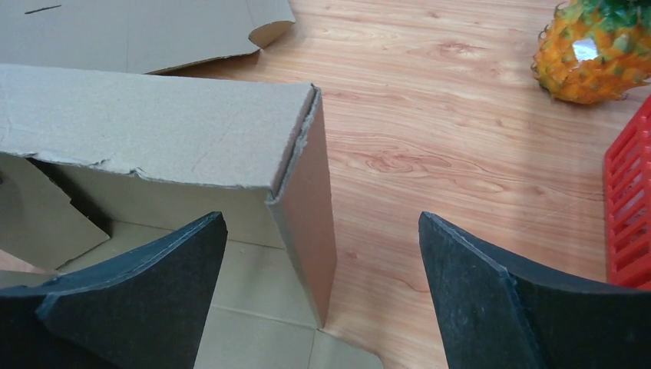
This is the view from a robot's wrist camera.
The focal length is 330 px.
If a wipe transition reveals the image starting from the left edge, is the gripper revealed before or after the pineapple located at column 590, row 64? Answer in JSON. -> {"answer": "before"}
Which direction, right or left, do you sweep the pineapple located at column 590, row 64 to get it closer to the gripper, as the camera sees it? Answer in JSON. -> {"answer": "left"}
To centre the paper box located at column 141, row 151 in a zoomed-in view, which direction should the view window pan, left or right? Answer in JSON. -> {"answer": "left"}
